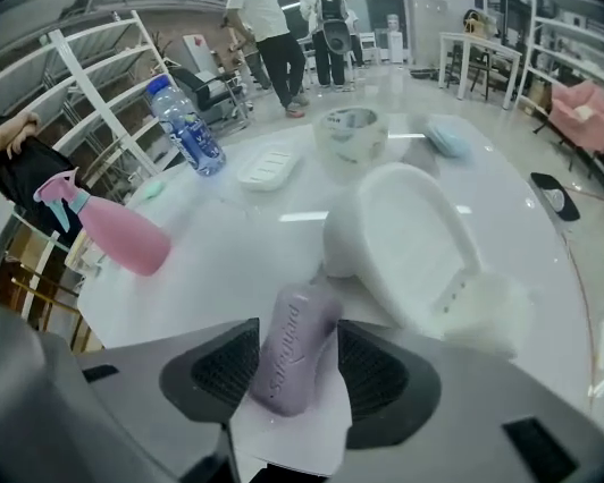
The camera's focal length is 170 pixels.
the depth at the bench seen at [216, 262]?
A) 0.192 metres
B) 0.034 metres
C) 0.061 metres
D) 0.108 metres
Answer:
A
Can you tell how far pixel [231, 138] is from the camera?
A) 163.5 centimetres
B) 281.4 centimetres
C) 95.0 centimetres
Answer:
A
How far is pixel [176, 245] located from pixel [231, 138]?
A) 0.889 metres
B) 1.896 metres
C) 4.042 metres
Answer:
B
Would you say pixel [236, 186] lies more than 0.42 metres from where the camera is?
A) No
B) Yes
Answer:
A
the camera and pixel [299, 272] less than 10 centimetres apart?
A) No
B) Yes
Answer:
A
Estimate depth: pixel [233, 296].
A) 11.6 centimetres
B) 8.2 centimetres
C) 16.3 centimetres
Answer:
C
